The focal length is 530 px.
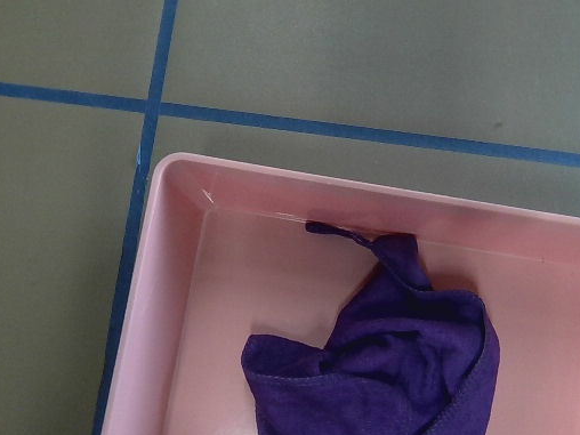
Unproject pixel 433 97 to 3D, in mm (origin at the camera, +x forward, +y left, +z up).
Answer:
(401, -109, 92)

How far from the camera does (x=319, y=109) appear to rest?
401 mm

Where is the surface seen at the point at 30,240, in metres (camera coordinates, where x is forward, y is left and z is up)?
(0.389, 0.186, -0.017)

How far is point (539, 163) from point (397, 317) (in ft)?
0.541

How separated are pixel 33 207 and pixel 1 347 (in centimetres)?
10.1

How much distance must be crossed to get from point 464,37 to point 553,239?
180 mm

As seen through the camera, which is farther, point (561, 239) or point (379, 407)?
point (379, 407)

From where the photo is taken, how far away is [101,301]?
0.381m

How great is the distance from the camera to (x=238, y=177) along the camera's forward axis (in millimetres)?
307

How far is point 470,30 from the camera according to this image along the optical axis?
0.409 metres

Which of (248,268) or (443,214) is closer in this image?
(443,214)

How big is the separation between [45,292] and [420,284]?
0.870ft

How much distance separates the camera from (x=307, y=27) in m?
0.411

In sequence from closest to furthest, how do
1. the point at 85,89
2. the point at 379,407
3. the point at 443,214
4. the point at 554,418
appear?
the point at 443,214
the point at 379,407
the point at 554,418
the point at 85,89

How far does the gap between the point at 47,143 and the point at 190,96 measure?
110mm

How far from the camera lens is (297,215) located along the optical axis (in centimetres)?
37.9

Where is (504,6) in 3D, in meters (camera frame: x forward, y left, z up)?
(0.412, -0.168, 0.166)

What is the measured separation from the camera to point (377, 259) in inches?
14.93

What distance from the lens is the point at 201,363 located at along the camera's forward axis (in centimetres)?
37.0

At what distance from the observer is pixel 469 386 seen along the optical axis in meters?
0.336

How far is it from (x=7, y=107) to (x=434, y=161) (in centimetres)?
32.0

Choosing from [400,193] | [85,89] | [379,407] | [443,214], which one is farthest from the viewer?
[85,89]

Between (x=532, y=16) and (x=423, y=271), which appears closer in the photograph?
(x=423, y=271)
